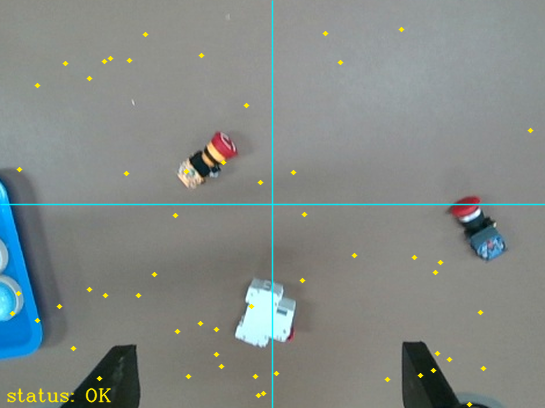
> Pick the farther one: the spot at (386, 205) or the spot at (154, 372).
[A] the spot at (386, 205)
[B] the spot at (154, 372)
[B] the spot at (154, 372)
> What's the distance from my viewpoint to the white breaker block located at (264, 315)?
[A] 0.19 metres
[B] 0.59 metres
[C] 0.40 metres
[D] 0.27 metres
[B] 0.59 metres
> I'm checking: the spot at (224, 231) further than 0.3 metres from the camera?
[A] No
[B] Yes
[B] Yes
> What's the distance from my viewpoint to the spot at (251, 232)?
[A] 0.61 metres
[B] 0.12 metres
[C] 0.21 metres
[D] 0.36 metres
[A] 0.61 metres
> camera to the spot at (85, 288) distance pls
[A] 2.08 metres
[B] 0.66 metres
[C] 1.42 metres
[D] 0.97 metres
[B] 0.66 metres
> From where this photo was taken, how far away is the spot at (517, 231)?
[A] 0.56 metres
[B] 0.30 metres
[A] 0.56 metres
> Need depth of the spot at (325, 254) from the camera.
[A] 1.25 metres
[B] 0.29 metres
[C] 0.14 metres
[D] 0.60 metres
[D] 0.60 metres
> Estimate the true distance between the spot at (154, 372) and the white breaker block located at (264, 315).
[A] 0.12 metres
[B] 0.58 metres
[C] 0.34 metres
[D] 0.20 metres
[D] 0.20 metres
